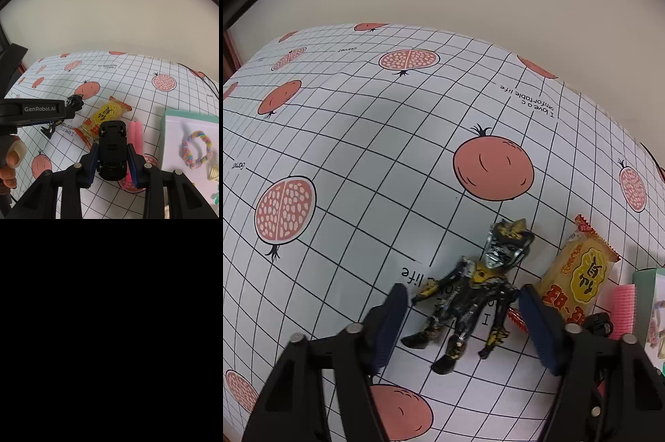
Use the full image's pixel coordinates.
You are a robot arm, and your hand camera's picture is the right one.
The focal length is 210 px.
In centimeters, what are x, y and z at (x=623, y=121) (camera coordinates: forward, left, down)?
(21.7, -28.3, -17.2)

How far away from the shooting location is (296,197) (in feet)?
0.460

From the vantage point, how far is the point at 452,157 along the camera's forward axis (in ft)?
0.526

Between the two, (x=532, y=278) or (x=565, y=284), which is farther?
(x=532, y=278)

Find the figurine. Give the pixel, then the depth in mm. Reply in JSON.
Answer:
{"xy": [477, 296], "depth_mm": 106}

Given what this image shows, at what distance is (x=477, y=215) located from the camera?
0.489ft

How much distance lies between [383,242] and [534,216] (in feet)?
0.374

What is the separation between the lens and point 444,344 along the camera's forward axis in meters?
0.122

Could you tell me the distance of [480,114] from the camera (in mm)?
177

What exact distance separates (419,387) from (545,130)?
0.251 meters

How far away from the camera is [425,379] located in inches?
4.47

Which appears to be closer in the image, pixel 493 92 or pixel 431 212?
pixel 431 212

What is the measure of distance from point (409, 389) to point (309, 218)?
0.143 meters

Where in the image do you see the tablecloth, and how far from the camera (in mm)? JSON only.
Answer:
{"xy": [361, 136], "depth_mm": 159}

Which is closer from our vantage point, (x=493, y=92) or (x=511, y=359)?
(x=511, y=359)

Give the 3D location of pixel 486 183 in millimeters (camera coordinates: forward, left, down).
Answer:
(157, -32, -29)

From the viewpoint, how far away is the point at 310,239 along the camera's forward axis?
133mm

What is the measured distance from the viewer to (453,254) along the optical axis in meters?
0.140

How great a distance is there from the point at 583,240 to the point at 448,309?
109 mm
